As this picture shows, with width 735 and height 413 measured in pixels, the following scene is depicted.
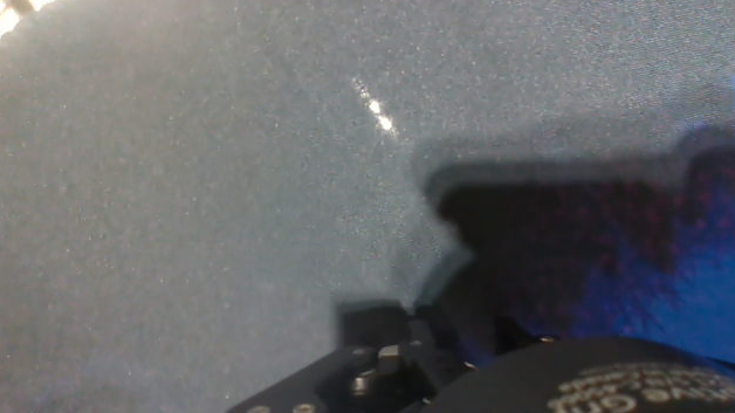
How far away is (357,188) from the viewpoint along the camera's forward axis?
24.2 cm

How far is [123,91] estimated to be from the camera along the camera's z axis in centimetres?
24.4

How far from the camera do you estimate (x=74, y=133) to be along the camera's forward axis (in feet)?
0.810

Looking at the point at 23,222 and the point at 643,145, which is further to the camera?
the point at 23,222

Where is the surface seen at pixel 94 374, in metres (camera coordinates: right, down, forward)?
(-0.132, 0.082, 0.259)

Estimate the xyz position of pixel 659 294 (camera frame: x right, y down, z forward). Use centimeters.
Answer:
(13.2, 4.0, 23.9)

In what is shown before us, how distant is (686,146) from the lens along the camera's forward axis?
0.760 ft

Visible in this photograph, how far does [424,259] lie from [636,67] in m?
0.125

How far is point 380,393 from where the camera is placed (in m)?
0.131

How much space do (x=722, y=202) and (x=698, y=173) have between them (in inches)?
0.68

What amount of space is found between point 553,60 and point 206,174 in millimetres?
164

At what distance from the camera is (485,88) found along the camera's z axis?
23.4 cm

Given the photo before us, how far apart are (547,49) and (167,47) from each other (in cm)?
16.8

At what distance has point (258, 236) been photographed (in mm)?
247

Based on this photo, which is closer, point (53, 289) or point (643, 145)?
point (643, 145)

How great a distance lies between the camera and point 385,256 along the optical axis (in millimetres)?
245

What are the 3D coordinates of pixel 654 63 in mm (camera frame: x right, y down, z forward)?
(124, -62, 229)

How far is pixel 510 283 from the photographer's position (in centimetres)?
24.2

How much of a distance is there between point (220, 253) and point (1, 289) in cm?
10.9

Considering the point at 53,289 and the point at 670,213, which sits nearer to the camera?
the point at 670,213

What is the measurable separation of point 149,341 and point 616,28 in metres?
0.256
